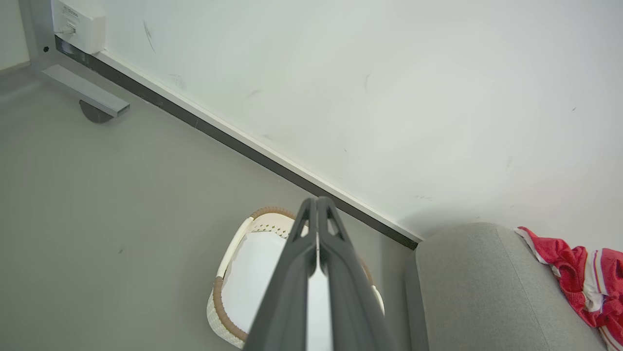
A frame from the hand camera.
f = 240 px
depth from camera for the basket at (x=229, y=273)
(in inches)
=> 14.5 in.
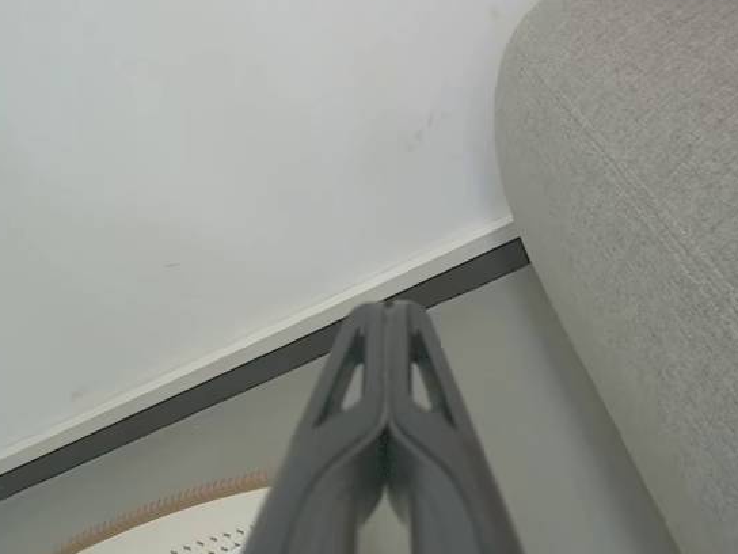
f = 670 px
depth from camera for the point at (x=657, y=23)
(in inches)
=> 12.6 in.
